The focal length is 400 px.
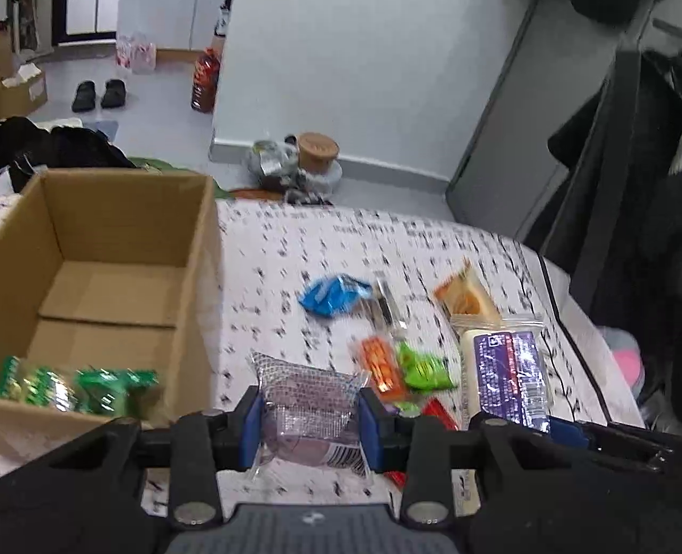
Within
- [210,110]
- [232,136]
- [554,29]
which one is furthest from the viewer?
[210,110]

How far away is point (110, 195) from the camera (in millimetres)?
276

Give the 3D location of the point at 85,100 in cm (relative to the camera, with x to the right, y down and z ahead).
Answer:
(-110.3, -80.6, 136.5)

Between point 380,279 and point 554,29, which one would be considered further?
point 554,29

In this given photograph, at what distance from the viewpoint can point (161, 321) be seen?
0.951 feet

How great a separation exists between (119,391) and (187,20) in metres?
2.41

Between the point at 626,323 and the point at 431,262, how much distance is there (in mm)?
246

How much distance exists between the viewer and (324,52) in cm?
112.4

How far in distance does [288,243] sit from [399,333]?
0.469ft

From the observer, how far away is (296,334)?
0.32m

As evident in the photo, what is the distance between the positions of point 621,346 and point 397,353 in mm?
256

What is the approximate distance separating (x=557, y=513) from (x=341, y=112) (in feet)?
4.51

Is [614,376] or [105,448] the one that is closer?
[105,448]

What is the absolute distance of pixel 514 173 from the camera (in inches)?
46.09

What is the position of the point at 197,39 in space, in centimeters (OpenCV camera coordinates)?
(-82.0, -143.8, 196.1)

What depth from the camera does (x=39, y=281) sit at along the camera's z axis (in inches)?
10.21

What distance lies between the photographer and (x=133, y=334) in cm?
27.6

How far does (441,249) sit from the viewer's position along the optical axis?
17.20 inches

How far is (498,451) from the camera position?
0.252 feet

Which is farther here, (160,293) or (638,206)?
(638,206)

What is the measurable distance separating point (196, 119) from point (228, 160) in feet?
1.24

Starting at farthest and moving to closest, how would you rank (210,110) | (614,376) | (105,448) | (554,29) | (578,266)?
1. (210,110)
2. (554,29)
3. (578,266)
4. (614,376)
5. (105,448)

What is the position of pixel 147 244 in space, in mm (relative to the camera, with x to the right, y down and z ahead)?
(-165, -30, 312)
